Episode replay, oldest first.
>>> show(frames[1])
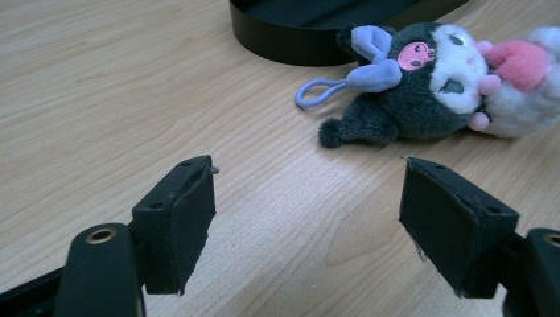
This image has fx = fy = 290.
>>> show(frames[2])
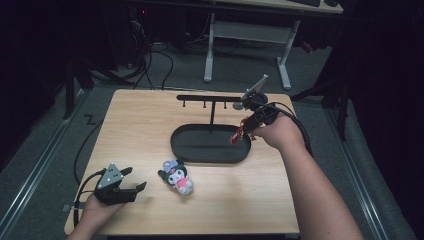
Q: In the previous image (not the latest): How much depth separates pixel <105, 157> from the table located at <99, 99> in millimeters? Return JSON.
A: {"estimate_mm": 35}
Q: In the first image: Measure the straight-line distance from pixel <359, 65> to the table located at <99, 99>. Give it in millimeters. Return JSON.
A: {"estimate_mm": 186}
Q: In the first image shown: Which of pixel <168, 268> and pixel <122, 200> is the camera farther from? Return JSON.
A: {"estimate": "pixel <122, 200>"}
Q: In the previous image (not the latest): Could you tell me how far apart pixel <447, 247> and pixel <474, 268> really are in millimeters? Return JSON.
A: {"estimate_mm": 9}
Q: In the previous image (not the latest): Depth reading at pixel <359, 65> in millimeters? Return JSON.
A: {"estimate_mm": 189}
